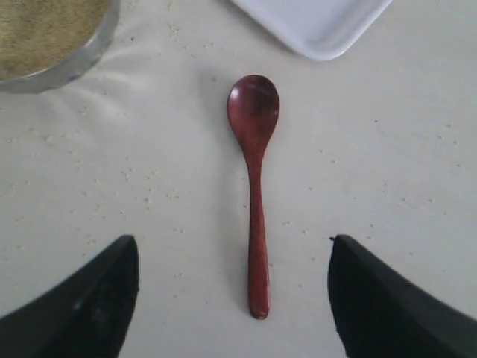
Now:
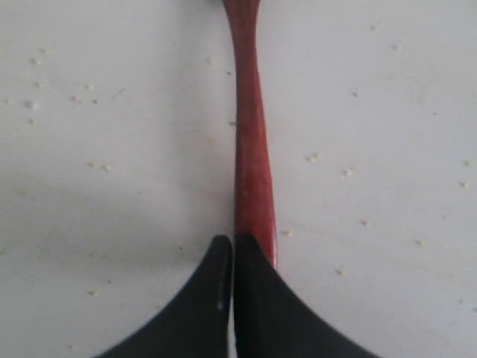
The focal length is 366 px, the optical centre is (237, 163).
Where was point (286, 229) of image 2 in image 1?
[272, 262]
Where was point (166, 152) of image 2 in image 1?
[212, 222]
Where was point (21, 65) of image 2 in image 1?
[142, 180]
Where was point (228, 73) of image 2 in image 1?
[243, 180]
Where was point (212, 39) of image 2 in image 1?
[234, 162]
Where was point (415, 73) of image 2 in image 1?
[343, 177]
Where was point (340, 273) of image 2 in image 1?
[300, 286]
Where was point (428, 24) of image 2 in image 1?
[352, 149]
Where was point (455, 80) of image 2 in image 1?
[366, 180]
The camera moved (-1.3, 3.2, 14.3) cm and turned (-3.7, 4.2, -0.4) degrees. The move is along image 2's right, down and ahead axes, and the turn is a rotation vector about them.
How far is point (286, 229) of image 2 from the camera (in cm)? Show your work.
Match in image 1: (272, 262)
Lens distortion: small
With the camera's turn undone = (272, 262) rotated by (3.7, -4.2, 0.4) degrees = (244, 237)
Shift in x = 244 - 286 = -42 px
Pixels from centre = 244 - 237 = 7 px
Depth = (focal length * move right - pixels from centre * move ahead) / shift = (366 * (-1.3) - 7 * 14.3) / (-42) = (-475.8 - 100.1) / (-42) = -575.9 / (-42) = 13.7 cm
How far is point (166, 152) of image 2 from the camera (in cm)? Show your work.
Match in image 1: (212, 222)
Lens distortion: small
With the camera's turn undone = (212, 222) rotated by (3.7, -4.2, 0.4) degrees = (185, 198)
Shift in y = 198 - 152 = 46 px
Pixels from centre = 198 - 163 = 35 px
Depth = (focal length * move down - pixels from centre * move ahead) / shift = (366 * 3.2 - 35 * 14.3) / 46 = (1171.2 - 500.5) / 46 = 670.7 / 46 = 14.6 cm
